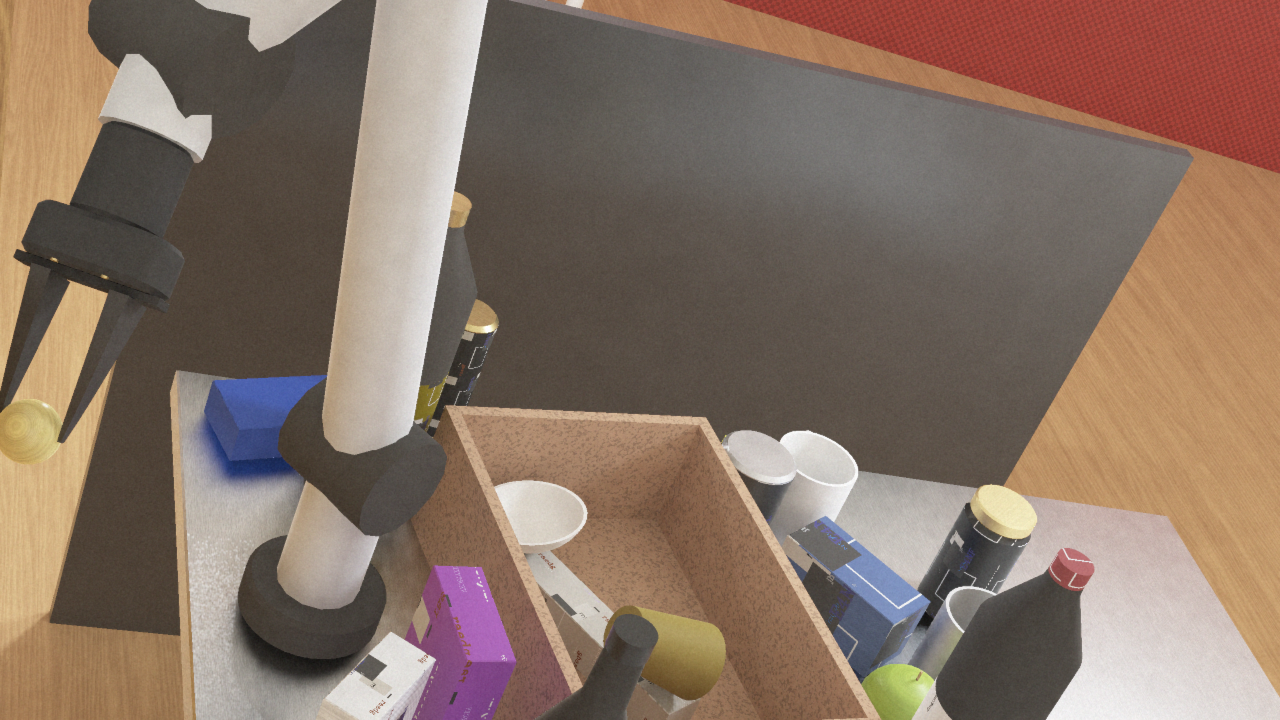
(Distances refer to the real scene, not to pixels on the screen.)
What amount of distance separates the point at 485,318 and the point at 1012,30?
3207 millimetres

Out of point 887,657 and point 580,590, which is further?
point 887,657

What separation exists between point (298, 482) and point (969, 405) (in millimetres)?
1003

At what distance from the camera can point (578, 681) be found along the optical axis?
146.8cm

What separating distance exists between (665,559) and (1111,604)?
50.7 cm

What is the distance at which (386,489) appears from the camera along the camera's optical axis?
1475 mm

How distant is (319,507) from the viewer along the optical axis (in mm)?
1510

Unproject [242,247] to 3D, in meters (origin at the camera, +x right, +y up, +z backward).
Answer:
(-0.418, 0.118, -2.077)

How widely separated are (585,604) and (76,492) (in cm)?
110.2

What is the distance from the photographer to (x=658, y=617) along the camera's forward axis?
1.563 m

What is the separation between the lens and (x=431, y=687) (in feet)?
4.627

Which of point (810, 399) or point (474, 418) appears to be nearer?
point (474, 418)

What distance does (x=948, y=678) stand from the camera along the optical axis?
1.533 meters

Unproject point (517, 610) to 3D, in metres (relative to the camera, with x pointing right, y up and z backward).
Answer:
(-0.096, -0.196, -1.543)

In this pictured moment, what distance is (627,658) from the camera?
4.084 ft

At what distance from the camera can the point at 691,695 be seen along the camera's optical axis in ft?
5.213

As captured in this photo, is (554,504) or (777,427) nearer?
(554,504)
